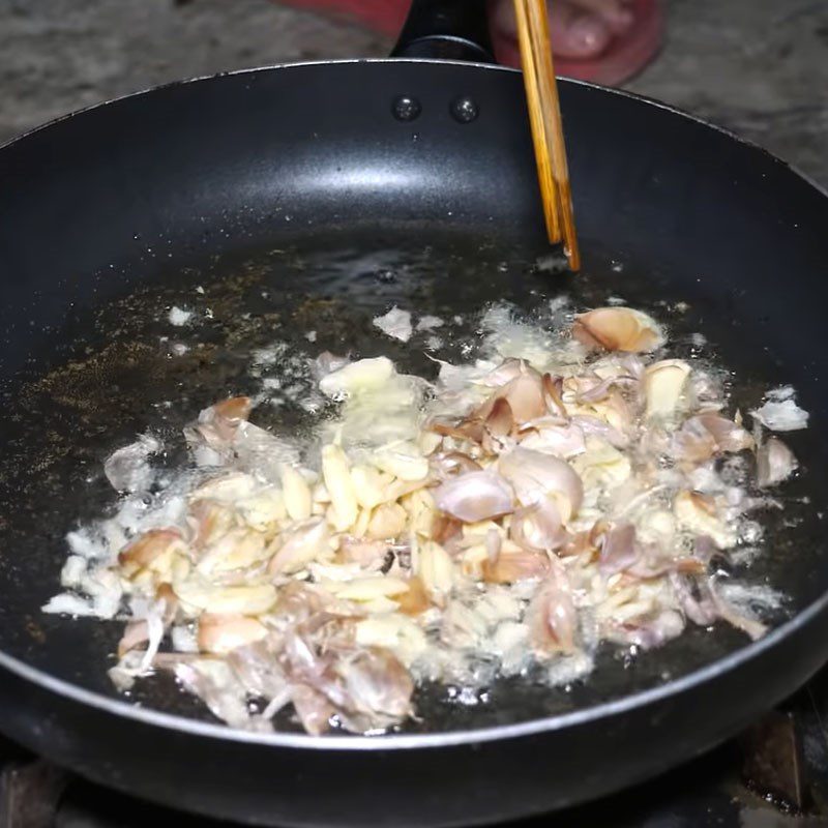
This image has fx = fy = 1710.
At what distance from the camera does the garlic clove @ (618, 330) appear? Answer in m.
0.534 m
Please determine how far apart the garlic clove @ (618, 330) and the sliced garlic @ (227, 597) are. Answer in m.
0.158 m
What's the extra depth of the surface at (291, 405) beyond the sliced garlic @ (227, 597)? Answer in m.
0.073 m
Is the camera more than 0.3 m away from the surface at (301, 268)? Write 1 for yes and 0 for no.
1
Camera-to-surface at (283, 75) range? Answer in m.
0.602 m
